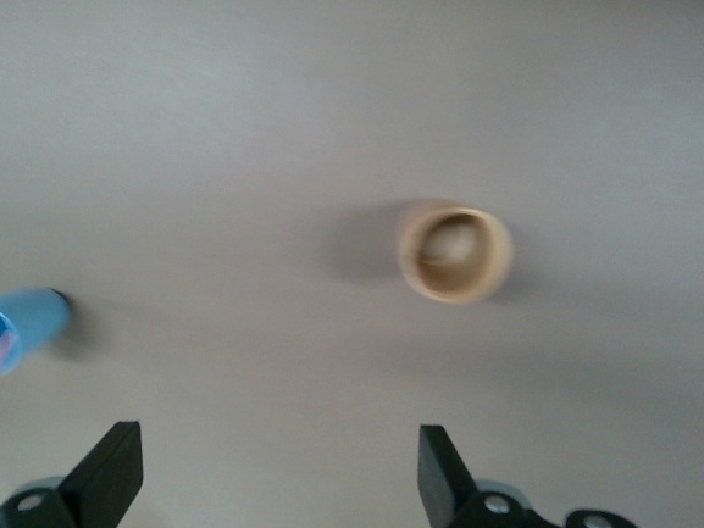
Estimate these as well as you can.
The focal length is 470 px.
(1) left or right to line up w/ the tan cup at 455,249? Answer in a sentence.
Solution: Relative to my fingers, the tan cup at 455,249 is on my right.
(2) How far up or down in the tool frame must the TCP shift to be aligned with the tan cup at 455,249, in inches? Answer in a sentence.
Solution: For the arm to point straight at the tan cup at 455,249, its up/down shift in the gripper's own frame is 1.4 inches up.
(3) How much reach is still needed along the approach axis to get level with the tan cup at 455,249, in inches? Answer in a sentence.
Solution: Projected onto the approach axis, the distance from the fingertips to the tan cup at 455,249 comes to 13.5 inches.
